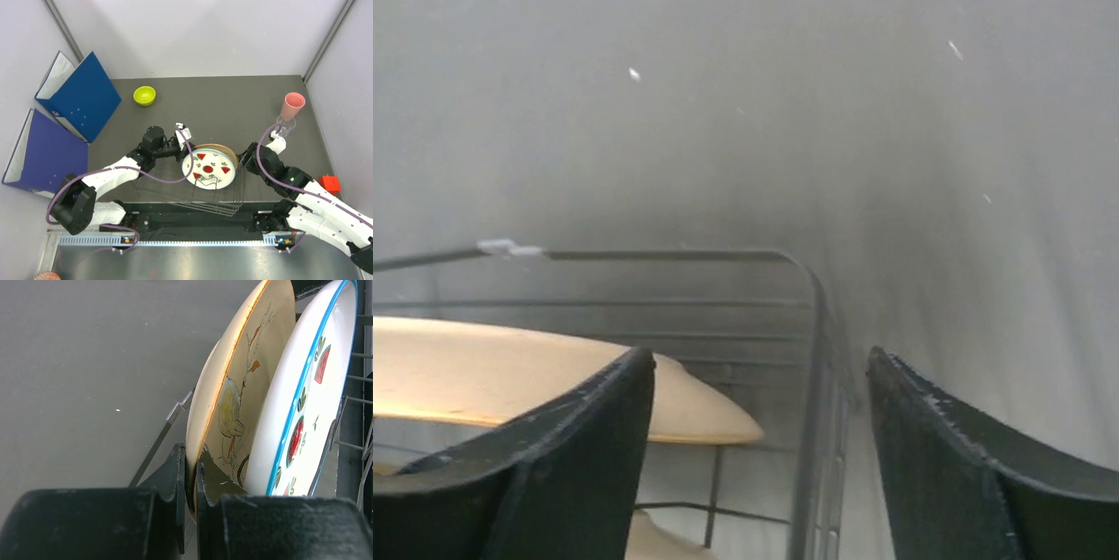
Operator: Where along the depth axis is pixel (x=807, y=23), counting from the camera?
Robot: 27.7cm.
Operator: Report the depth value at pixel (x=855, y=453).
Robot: 27.0cm.
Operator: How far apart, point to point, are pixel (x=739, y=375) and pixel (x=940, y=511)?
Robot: 22.1cm.
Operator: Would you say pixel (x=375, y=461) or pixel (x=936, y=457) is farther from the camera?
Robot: Pixel (x=375, y=461).
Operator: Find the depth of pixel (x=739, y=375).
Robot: 30.2cm.
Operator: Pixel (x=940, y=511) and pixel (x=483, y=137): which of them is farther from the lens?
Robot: Pixel (x=483, y=137).
